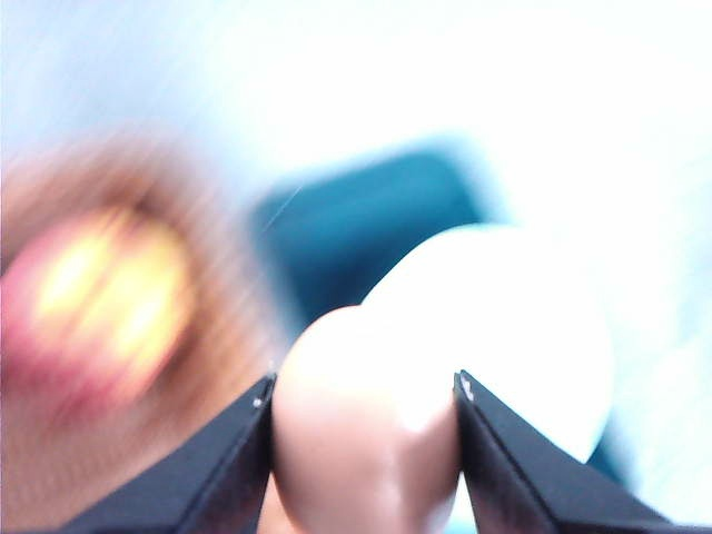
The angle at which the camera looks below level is 65°.
